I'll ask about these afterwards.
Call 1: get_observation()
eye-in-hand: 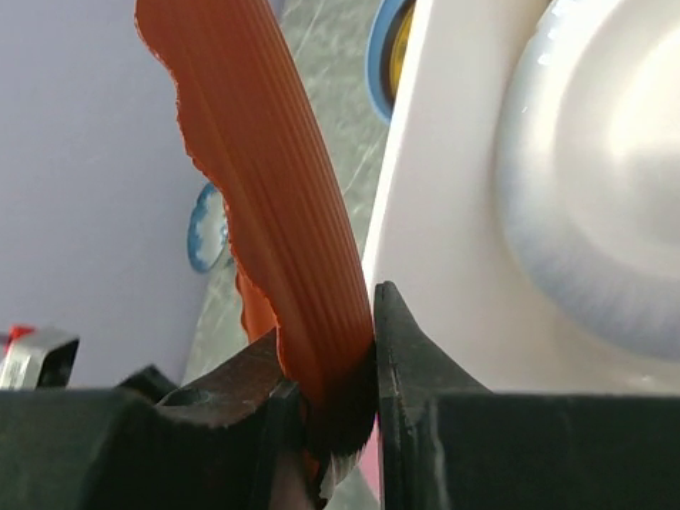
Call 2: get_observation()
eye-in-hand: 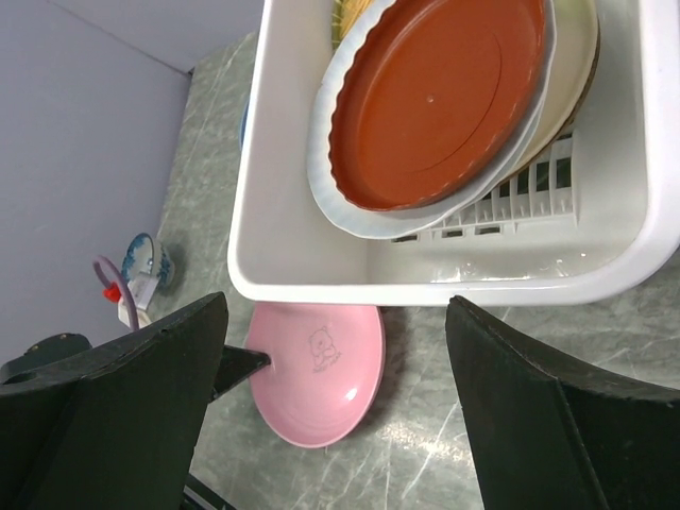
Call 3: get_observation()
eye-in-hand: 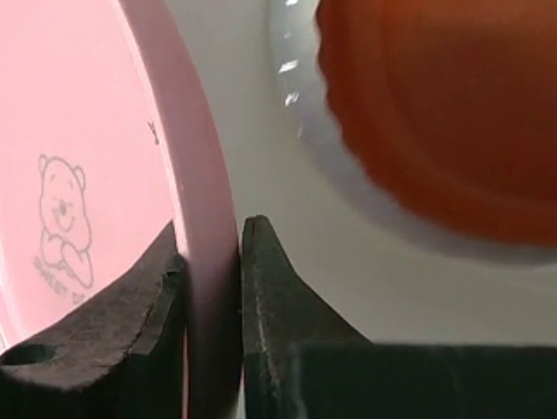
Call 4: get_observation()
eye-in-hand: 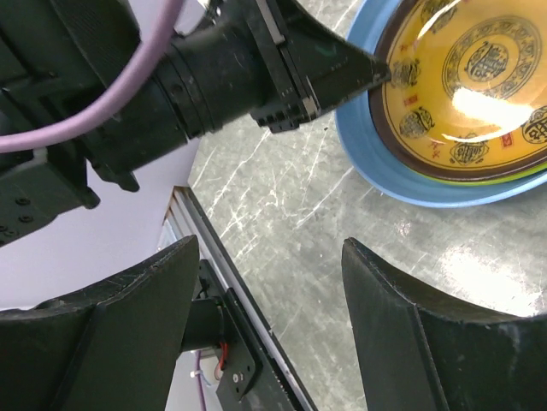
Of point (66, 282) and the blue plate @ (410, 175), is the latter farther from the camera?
no

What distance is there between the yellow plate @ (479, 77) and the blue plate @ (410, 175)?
That's roughly 7.5 cm.

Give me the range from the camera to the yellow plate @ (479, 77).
21.1 cm.

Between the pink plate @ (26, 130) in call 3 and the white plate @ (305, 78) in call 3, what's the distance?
The distance is about 10.6 cm.

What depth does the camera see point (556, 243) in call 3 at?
Maybe 18.3 cm.

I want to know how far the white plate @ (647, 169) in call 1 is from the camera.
It's roughly 22.7 cm from the lens.

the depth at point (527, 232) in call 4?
Depth: 19.7 cm.

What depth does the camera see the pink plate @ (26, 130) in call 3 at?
Approximately 20.9 cm.

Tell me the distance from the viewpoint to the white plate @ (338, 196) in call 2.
Its depth is about 31.6 cm.

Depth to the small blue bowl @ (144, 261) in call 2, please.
Depth: 72.6 cm.

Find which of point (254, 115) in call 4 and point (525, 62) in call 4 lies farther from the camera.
Point (254, 115) in call 4 lies farther out.

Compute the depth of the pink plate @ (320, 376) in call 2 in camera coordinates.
It's about 45.8 cm away.

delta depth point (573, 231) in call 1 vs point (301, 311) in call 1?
15.1 cm behind.

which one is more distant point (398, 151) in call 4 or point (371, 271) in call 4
point (398, 151) in call 4

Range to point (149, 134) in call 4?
18.3 cm or so.

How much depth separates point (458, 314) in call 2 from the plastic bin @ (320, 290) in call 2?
It's 11.9 cm deeper.

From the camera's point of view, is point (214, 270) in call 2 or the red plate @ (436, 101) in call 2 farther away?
Point (214, 270) in call 2, I'd say.

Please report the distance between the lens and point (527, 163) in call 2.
It's roughly 29.8 cm from the lens.

